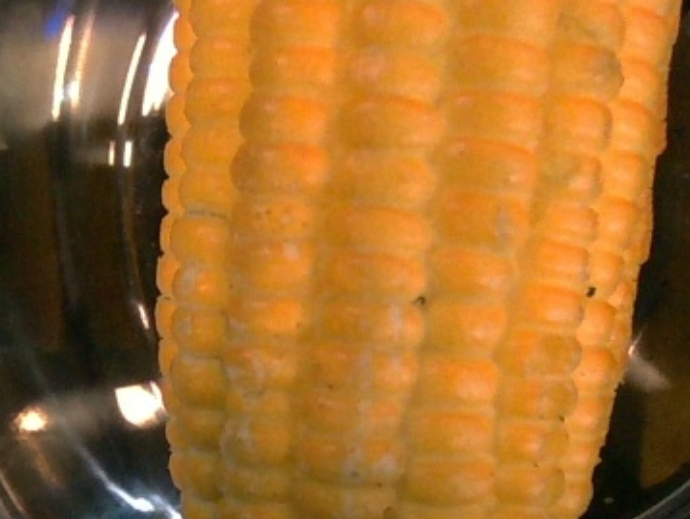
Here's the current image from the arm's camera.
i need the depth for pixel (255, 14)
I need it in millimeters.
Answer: Around 65mm.
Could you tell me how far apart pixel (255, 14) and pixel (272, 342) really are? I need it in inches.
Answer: Just about 1.1in.
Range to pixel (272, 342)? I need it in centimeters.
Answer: 6.3cm from the camera.
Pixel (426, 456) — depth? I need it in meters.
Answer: That's 0.061m.
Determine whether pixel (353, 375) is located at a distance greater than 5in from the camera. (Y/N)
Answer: N
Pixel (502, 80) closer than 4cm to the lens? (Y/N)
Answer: N
